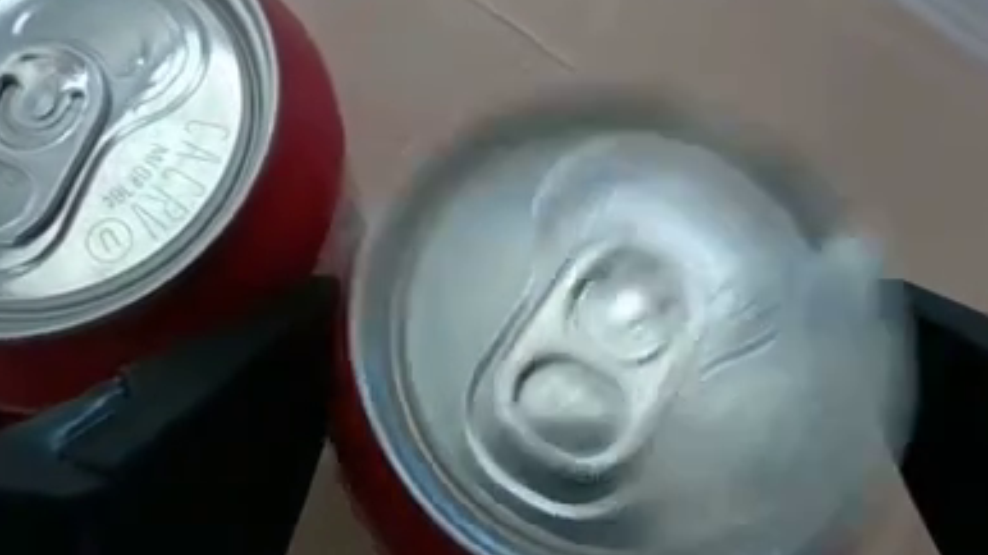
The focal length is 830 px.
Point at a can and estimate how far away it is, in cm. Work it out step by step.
Pixel: (623, 405)
Edge pixels: (339, 360), (904, 360)
Apparent size = 904 - 339 = 565 px
Real size ≈ 5.6 cm
Distance from the camera = focal length × real size / apparent size = 830 × 5.6 / 565 = 8.2 cm
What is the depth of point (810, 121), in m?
0.237
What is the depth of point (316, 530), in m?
0.193
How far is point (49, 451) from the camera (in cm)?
6.2
